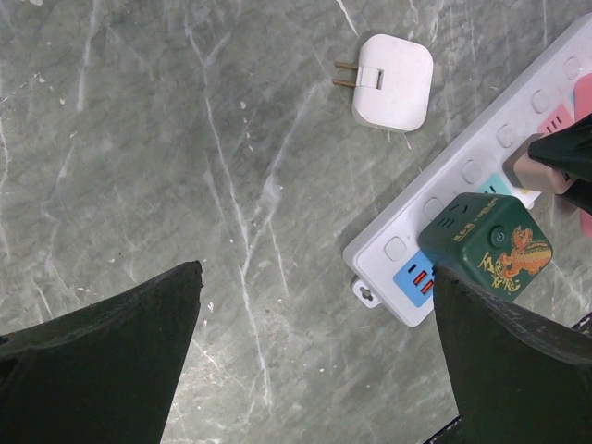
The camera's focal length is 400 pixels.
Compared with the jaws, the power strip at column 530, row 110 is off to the right.
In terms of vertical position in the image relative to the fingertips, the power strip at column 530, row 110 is further up.
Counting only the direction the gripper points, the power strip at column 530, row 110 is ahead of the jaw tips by 188 millimetres.
